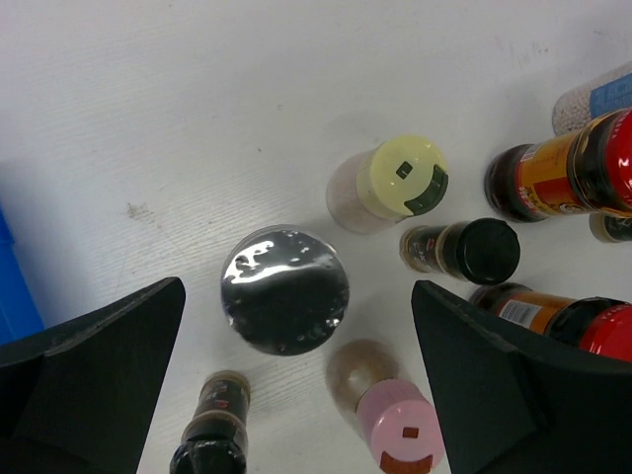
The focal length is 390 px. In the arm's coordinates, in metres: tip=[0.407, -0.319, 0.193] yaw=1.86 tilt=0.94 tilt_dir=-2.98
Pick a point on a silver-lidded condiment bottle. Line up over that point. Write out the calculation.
Silver-lidded condiment bottle: pixel (283, 276)
Where the gripper would land: (293, 284)
Offset right in the image ≈ -0.004 m
Offset up in the image ≈ 0.003 m
Image right, in the arm's axes = (cos(yaw), sin(yaw)) = (cos(1.86), sin(1.86)) = (-0.285, 0.958)
Image up, in the arm's axes = (-sin(yaw), cos(yaw)) = (-0.958, -0.285)
Move = offset right * image right + offset up * image up = -0.004 * (-0.285, 0.958) + 0.003 * (-0.958, -0.285) = (-0.002, -0.005) m
New position = tip + move = (0.407, -0.319) + (-0.002, -0.005) = (0.405, -0.324) m
Distance to move = sqrt((-0.002)^2 + (-0.005)^2) = 0.005 m
Lined up before the move (within 0.02 m)? 0.005 < 0.02, so yes
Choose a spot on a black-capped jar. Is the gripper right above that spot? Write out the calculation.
Black-capped jar: pixel (477, 251)
Where the gripper would land: (293, 284)
Offset right in the image ≈ 0.113 m
Offset up in the image ≈ 0.016 m
Image right, in the arm's axes = (cos(yaw), sin(yaw)) = (cos(1.86), sin(1.86)) = (-0.285, 0.958)
Image up, in the arm's axes = (-sin(yaw), cos(yaw)) = (-0.958, -0.285)
Move = offset right * image right + offset up * image up = 0.113 * (-0.285, 0.958) + 0.016 * (-0.958, -0.285) = (-0.048, 0.104) m
New position = tip + move = (0.407, -0.319) + (-0.048, 0.104) = (0.359, -0.215) m
Distance to move = sqrt((-0.048)^2 + 0.104^2) = 0.115 m
Lined up (within 0.02 m)? 0.115 >= 0.02, so no
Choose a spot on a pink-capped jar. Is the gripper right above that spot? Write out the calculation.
Pink-capped jar: pixel (396, 419)
Where the gripper would land: (293, 284)
Offset right in the image ≈ 0.064 m
Offset up in the image ≈ -0.079 m
Image right, in the arm's axes = (cos(yaw), sin(yaw)) = (cos(1.86), sin(1.86)) = (-0.285, 0.958)
Image up, in the arm's axes = (-sin(yaw), cos(yaw)) = (-0.958, -0.285)
Move = offset right * image right + offset up * image up = 0.064 * (-0.285, 0.958) + (-0.079) * (-0.958, -0.285) = (0.057, 0.084) m
New position = tip + move = (0.407, -0.319) + (0.057, 0.084) = (0.464, -0.235) m
Distance to move = sqrt(0.057^2 + 0.084^2) = 0.102 m
Lined up (within 0.02 m)? 0.102 >= 0.02, so no
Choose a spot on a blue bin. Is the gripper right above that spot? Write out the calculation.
Blue bin: pixel (21, 321)
Where the gripper would land: (293, 284)
Offset right in the image ≈ -0.172 m
Offset up in the image ≈ -0.031 m
Image right, in the arm's axes = (cos(yaw), sin(yaw)) = (cos(1.86), sin(1.86)) = (-0.285, 0.958)
Image up, in the arm's axes = (-sin(yaw), cos(yaw)) = (-0.958, -0.285)
Move = offset right * image right + offset up * image up = -0.172 * (-0.285, 0.958) + (-0.031) * (-0.958, -0.285) = (0.079, -0.156) m
New position = tip + move = (0.407, -0.319) + (0.079, -0.156) = (0.486, -0.475) m
Distance to move = sqrt(0.079^2 + (-0.156)^2) = 0.175 m
Lined up (within 0.02 m)? 0.175 >= 0.02, so no
